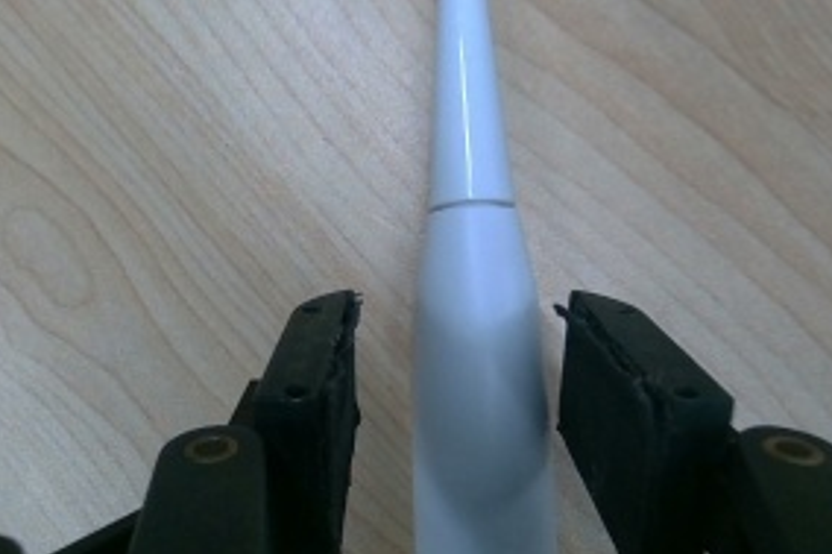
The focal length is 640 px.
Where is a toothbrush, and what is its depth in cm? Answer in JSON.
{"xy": [487, 543], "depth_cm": 8.8}
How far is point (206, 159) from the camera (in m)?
0.129
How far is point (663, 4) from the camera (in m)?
0.127
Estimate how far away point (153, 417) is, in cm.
12.7
